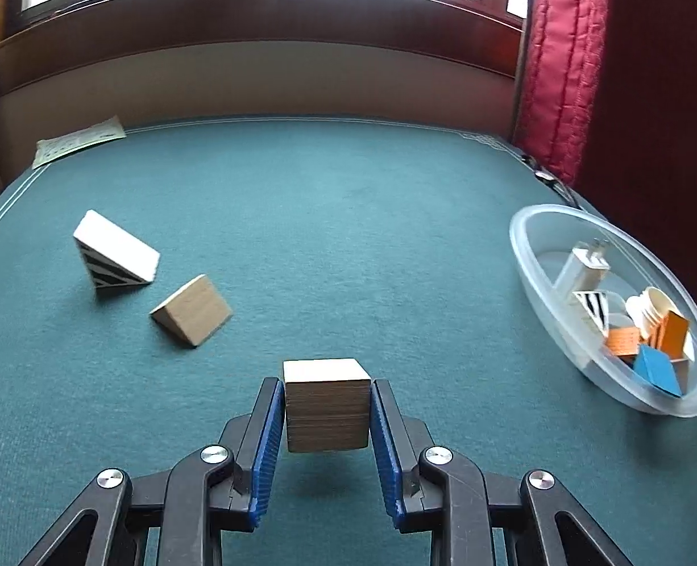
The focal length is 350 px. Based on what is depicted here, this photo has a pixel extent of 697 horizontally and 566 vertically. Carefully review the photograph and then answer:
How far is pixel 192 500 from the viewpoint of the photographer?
5.7cm

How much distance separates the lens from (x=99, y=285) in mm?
180

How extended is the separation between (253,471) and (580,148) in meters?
0.563

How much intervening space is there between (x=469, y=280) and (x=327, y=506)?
0.174 m

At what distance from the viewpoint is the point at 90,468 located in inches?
4.08

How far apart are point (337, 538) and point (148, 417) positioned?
0.096 m

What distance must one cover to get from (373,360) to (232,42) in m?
0.529

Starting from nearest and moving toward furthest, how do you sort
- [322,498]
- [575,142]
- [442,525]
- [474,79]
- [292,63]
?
[442,525] → [322,498] → [575,142] → [292,63] → [474,79]

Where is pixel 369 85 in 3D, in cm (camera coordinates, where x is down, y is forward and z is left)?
(-33.6, 52.9, -4.1)

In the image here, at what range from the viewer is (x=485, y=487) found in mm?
65

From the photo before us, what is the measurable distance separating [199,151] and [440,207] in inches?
10.47

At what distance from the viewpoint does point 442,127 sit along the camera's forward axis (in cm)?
54.8

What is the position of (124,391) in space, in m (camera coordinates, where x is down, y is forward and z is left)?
(0.051, 0.136, 0.106)

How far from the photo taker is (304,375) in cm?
11.8

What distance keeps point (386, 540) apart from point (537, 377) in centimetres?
12.6

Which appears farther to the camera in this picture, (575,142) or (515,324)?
(575,142)

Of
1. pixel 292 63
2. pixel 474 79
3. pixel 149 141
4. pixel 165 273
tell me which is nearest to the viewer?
pixel 165 273

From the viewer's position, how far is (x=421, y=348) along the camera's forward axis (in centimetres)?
18.5

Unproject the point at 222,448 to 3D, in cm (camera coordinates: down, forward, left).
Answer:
(4.1, 7.6, 3.1)

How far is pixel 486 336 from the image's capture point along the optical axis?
0.648 ft

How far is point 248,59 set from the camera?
45.9 centimetres

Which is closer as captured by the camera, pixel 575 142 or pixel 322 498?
pixel 322 498

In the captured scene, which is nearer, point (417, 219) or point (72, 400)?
point (72, 400)
